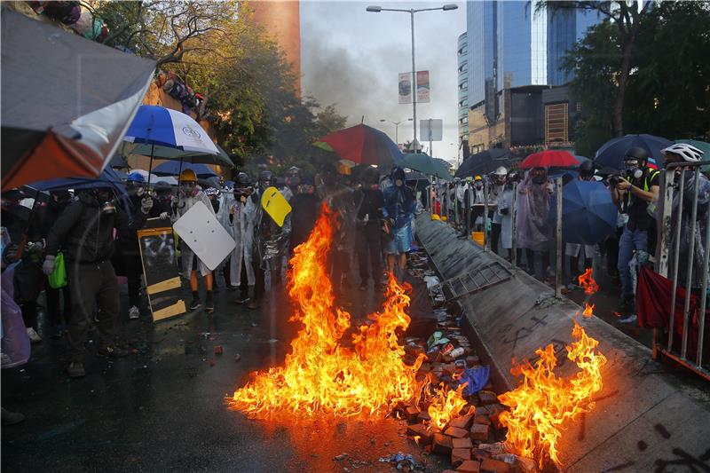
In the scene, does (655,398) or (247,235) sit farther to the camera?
(247,235)

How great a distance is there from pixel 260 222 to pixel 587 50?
2361 centimetres

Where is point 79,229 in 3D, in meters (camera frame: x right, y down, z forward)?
(-2.89, -0.07, 5.34)

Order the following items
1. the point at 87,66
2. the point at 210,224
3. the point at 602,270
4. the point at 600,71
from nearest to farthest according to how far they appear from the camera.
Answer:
the point at 87,66 < the point at 210,224 < the point at 602,270 < the point at 600,71

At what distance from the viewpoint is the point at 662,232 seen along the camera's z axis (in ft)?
12.1

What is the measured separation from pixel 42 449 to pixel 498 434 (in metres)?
3.47

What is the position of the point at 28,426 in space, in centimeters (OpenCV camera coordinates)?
(-269, 157, 421)

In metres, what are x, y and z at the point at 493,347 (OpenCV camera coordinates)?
(1.44, 1.16, 5.32)

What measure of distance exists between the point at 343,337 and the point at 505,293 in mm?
2160

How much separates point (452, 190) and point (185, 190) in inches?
465

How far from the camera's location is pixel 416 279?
23.2 ft

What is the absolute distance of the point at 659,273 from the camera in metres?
3.67

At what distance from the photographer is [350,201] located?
31.0 ft

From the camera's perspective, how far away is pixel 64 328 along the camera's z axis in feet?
22.8

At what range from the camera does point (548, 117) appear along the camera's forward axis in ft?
172

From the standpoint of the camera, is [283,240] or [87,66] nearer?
[87,66]

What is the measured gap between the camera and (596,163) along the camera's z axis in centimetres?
967

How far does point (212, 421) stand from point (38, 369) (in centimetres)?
259

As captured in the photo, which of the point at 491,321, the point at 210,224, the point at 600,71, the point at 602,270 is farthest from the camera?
the point at 600,71

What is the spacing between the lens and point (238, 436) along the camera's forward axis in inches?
157

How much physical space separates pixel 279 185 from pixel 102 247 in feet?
19.6

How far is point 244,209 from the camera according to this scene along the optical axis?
8.54 meters

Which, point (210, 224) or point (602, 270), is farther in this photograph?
point (602, 270)
